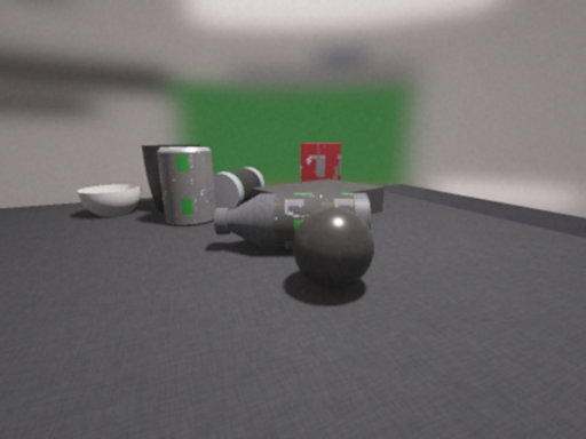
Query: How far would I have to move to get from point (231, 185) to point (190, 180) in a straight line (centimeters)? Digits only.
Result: 8.6
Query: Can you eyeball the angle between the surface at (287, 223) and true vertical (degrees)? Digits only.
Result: 11
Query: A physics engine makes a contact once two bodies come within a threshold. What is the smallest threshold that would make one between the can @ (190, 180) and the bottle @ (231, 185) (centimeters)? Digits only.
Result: 1.7
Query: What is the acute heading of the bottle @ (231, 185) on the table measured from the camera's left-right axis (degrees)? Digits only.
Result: 72
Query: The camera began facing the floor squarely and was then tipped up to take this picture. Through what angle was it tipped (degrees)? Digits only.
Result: 75
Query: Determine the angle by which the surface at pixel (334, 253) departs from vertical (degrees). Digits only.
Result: 12
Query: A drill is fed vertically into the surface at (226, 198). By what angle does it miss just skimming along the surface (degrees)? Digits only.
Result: 0
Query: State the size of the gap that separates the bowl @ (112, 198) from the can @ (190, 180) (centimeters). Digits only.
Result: 7.5
